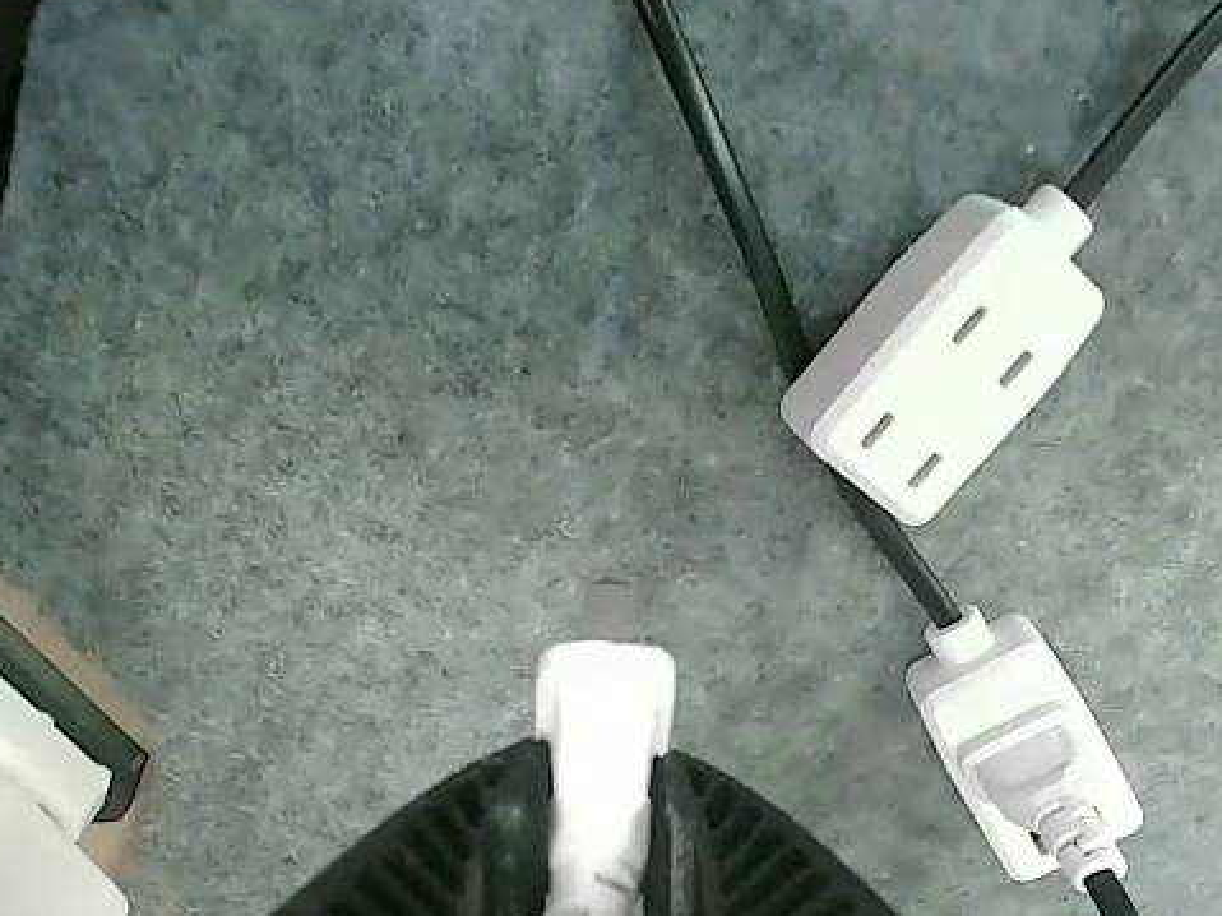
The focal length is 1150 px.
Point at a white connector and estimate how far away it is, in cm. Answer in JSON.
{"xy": [963, 338], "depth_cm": 18.6}
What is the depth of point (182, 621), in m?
0.224
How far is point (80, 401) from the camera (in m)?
0.205
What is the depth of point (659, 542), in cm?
22.1
